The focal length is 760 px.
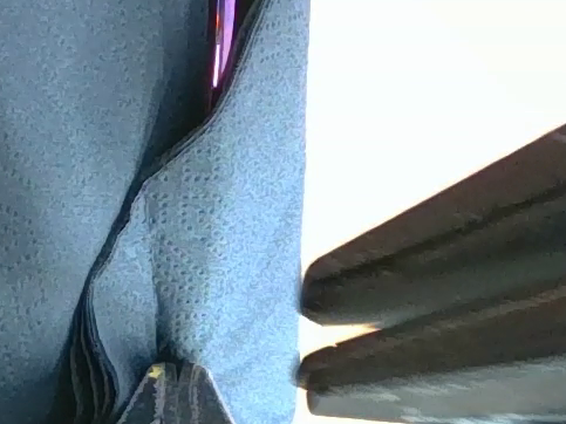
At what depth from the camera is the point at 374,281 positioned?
9.4 cm

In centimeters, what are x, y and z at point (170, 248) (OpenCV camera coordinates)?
(-1.9, 0.6, 12.9)

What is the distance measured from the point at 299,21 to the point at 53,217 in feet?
0.182

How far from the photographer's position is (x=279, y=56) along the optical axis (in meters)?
0.133

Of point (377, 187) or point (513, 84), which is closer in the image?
point (377, 187)

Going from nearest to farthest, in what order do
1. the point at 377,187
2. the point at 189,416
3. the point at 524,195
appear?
the point at 524,195 → the point at 189,416 → the point at 377,187

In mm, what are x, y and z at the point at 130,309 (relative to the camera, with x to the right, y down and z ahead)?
(-26, 17, 127)

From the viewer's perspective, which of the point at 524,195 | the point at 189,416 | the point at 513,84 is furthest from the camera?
the point at 513,84

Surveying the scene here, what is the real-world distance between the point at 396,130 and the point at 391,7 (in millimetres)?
41

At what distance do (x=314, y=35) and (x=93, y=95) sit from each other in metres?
0.071

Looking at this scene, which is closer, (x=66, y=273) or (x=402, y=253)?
(x=402, y=253)

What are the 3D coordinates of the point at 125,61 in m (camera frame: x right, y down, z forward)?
(-0.023, -0.022, 0.112)

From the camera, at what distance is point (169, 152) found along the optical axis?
0.125 meters

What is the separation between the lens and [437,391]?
87 mm

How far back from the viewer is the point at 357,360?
90mm

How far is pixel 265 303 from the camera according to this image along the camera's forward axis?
0.517ft

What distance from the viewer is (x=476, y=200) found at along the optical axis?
8.9cm

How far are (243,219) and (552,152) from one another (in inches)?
2.52

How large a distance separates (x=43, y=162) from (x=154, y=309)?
39 millimetres

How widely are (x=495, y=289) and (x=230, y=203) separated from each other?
55mm

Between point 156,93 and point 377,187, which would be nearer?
point 156,93

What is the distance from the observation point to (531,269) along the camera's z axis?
0.288ft

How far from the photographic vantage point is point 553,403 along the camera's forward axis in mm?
91
